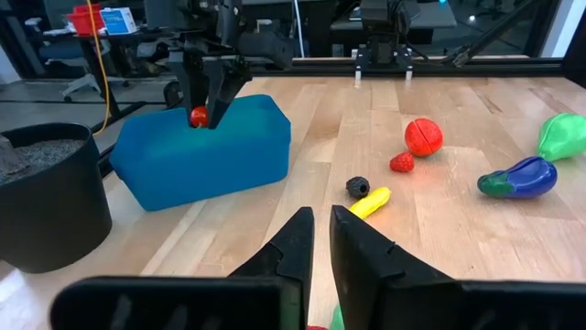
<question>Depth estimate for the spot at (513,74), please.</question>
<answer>Close to 595mm.</answer>
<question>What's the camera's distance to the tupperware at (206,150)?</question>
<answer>Somewhere near 302mm.</answer>
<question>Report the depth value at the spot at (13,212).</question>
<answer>Estimated at 213mm.</answer>
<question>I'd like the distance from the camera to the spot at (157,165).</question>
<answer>290mm from the camera.</answer>
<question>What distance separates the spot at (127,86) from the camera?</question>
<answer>3595mm.</answer>
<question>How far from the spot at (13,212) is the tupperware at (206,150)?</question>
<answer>Approximately 153mm.</answer>
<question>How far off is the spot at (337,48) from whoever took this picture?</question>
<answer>It's roughly 970mm from the lens.</answer>
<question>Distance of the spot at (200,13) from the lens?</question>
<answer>Somewhere near 300mm.</answer>
